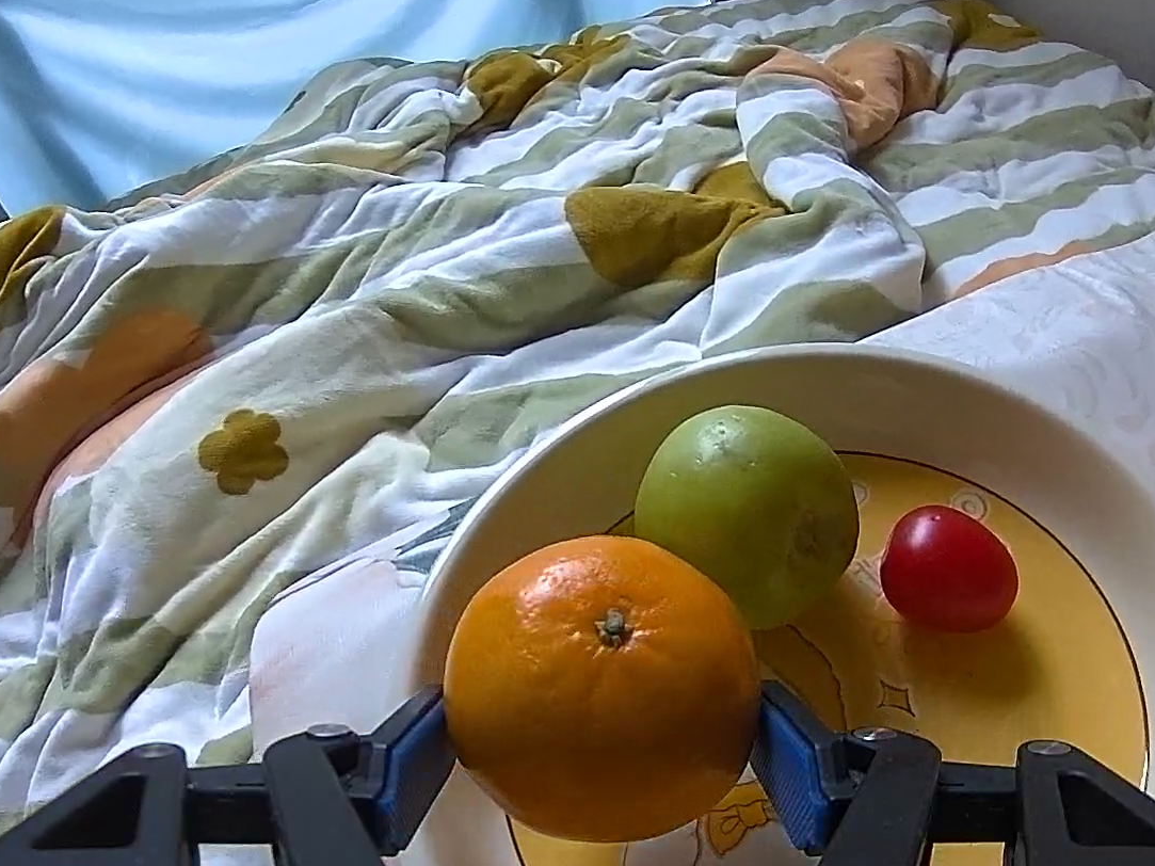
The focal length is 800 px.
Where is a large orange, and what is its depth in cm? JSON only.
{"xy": [604, 686], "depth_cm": 11.6}
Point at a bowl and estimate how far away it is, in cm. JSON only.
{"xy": [1120, 652], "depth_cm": 16.5}
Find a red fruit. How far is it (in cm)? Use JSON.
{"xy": [948, 575], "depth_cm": 16.8}
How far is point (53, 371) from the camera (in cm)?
56.2
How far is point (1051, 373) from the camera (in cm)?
23.2
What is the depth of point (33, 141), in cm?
96.6
